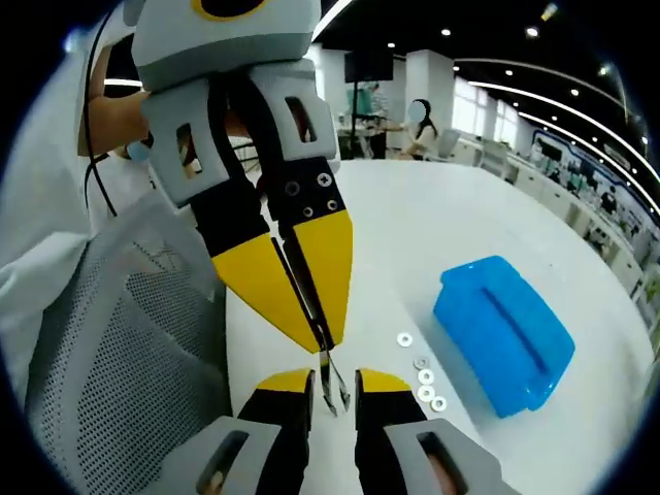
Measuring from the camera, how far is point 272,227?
36.1 centimetres

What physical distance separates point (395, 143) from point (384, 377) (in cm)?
501.1

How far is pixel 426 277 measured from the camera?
26.8 centimetres

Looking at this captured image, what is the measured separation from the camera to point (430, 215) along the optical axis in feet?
1.335

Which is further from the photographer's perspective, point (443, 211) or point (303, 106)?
point (443, 211)

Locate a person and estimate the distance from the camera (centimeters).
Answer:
[417,112], 161.9 centimeters

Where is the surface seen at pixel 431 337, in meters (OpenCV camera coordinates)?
(0.102, 0.076, 0.200)

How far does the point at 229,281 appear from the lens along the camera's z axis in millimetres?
65

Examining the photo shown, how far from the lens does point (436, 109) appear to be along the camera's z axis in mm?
2961

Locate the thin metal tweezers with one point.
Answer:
(327, 384)

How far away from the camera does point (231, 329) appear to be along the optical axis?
0.681 feet

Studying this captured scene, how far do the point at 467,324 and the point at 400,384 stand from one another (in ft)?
0.434

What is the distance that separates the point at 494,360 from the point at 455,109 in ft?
18.355

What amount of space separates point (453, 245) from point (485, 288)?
10.5 cm

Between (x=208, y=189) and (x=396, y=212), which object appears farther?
(x=396, y=212)

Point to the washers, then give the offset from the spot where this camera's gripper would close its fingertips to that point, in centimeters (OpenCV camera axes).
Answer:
(423,377), offset (7.9, 4.2, 4.2)

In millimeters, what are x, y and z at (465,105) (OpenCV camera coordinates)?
(3098, -3696, 3353)

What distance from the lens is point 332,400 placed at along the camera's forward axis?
15.7 cm

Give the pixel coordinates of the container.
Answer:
(504, 329)

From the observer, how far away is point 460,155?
2.481 m

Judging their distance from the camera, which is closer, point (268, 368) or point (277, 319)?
point (277, 319)
